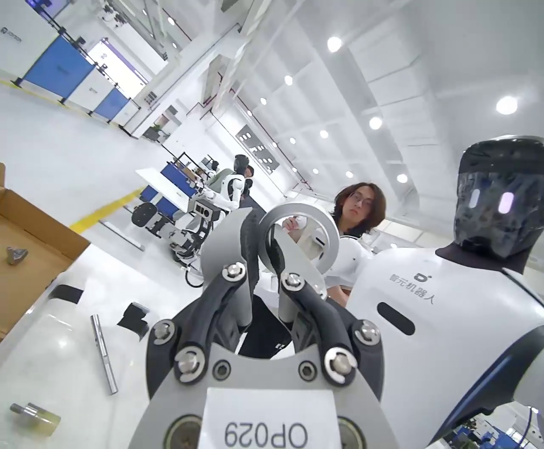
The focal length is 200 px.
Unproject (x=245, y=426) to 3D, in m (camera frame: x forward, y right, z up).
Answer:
(0.048, -0.004, -0.049)

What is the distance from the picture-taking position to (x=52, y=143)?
7.514ft

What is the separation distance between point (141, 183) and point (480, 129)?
17.076ft

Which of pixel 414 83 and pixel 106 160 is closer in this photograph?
pixel 414 83

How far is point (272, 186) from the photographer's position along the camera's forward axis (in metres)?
6.50

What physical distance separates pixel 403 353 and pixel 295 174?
6.69 m

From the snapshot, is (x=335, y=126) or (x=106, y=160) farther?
(x=335, y=126)

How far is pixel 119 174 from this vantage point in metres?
3.31

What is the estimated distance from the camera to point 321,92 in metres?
3.73

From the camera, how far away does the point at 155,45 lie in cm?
484.5

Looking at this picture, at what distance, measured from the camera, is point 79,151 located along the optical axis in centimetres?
274.7

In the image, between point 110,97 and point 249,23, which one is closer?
point 249,23

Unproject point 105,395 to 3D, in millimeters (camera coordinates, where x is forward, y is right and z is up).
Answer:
(316, -268, -282)

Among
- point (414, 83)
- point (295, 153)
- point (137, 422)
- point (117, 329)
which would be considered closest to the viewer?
point (137, 422)

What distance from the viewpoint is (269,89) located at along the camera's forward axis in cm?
479.9

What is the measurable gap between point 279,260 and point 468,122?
356.1cm

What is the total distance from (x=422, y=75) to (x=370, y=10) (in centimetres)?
96.6

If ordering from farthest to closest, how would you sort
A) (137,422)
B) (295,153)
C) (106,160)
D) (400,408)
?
(295,153) → (106,160) → (137,422) → (400,408)

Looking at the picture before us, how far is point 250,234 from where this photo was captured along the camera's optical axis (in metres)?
0.12

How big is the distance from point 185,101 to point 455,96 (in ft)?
20.29

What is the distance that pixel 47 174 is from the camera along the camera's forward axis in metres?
1.81

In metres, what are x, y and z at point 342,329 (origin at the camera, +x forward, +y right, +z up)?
(0.070, 0.028, -0.035)

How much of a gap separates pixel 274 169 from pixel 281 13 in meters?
3.88
